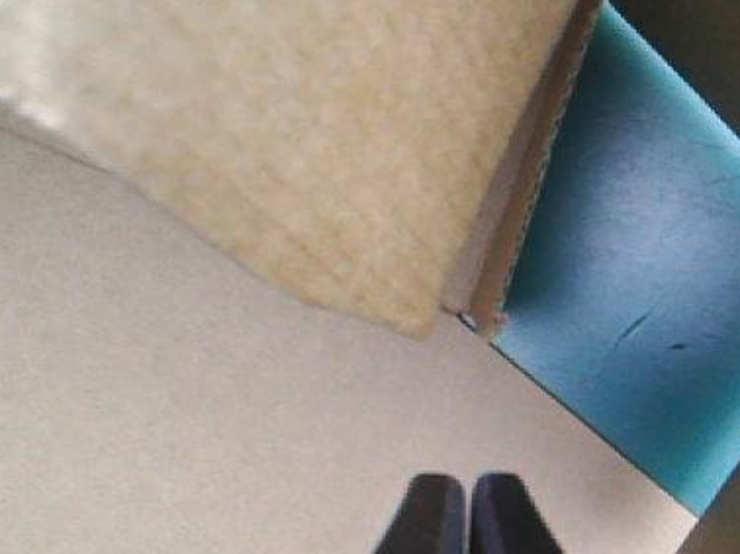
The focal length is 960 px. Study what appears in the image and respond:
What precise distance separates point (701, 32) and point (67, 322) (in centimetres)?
20.4

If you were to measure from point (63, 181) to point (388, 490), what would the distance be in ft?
0.452

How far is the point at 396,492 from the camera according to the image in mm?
280

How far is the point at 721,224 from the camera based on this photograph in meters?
0.258

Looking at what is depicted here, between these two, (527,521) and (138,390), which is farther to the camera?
(138,390)

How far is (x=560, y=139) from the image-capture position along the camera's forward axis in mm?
270

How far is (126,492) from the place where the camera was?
303 millimetres

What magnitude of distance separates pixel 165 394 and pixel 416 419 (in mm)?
78

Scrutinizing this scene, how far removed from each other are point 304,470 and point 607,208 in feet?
0.383

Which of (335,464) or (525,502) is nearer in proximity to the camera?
(525,502)

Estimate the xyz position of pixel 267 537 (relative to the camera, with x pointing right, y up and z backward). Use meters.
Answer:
(-0.030, -0.077, -0.290)

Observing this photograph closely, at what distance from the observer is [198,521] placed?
0.296 meters

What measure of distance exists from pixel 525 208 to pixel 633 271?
0.120ft

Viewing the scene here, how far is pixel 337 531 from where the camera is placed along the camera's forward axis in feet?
0.933

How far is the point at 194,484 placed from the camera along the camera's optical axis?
11.67 inches

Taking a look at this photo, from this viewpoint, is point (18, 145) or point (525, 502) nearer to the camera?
point (525, 502)

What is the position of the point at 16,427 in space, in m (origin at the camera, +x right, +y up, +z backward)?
(-0.109, -0.047, -0.313)

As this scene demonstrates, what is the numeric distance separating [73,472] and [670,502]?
7.07 inches

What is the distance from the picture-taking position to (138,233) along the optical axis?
302 mm

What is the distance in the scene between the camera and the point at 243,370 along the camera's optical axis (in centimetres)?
29.3

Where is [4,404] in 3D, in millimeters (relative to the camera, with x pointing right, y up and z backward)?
(-113, -40, -314)
